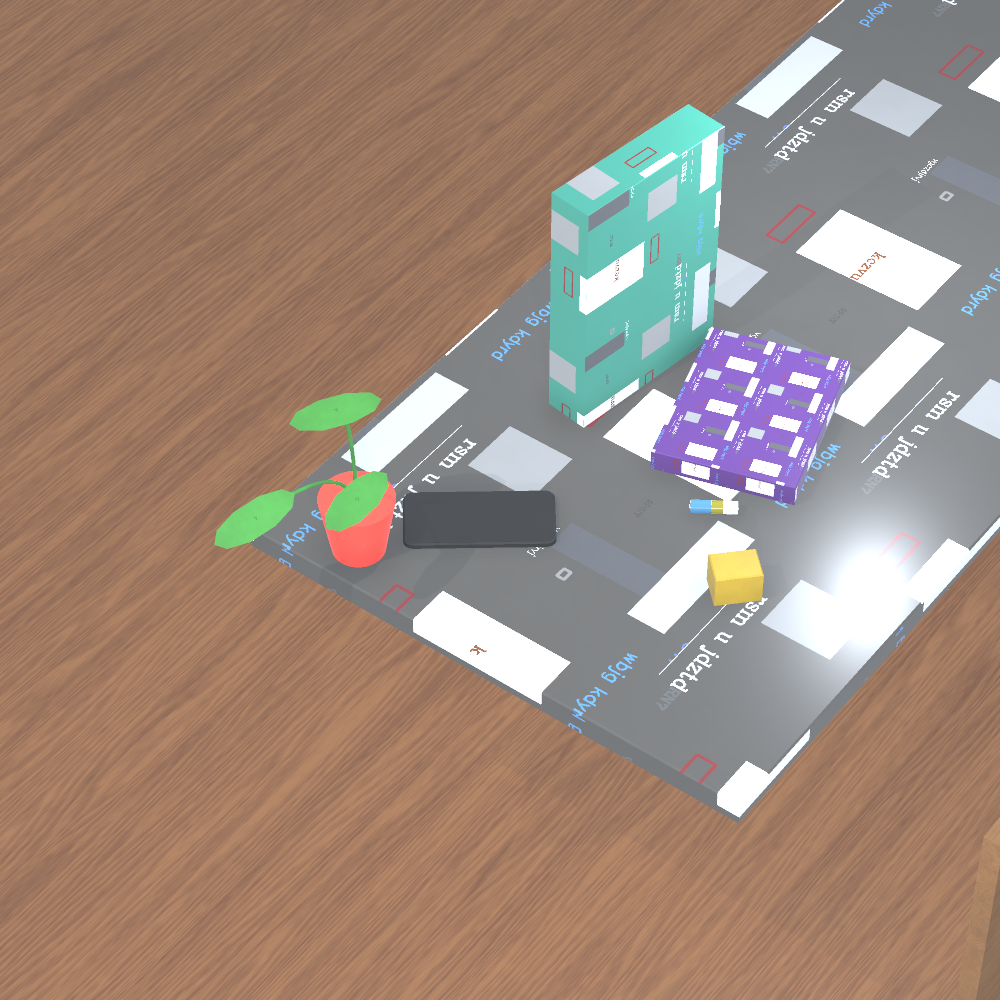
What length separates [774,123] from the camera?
3.798m

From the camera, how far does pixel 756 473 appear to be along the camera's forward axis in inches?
132.02

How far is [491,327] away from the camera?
355.0 cm

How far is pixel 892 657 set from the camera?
4208mm

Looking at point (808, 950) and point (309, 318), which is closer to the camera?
point (808, 950)

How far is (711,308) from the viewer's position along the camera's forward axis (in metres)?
3.502

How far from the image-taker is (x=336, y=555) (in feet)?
10.816

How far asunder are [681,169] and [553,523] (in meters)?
0.389

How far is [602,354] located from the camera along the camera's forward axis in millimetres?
3386

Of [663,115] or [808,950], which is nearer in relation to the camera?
[808,950]

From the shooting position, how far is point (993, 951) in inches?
117.31

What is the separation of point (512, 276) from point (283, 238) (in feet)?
1.157

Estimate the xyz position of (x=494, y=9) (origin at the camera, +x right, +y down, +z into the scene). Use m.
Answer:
(-0.009, -0.793, 5.185)

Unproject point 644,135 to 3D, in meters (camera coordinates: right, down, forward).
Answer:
(0.149, -0.377, 3.313)

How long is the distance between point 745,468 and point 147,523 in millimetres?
1263

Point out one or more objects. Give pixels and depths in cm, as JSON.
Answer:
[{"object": "phone", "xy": [479, 519], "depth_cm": 333.3}, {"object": "battery", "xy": [713, 507], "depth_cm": 333.9}]

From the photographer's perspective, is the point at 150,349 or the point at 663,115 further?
the point at 663,115

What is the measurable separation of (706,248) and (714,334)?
0.117 metres
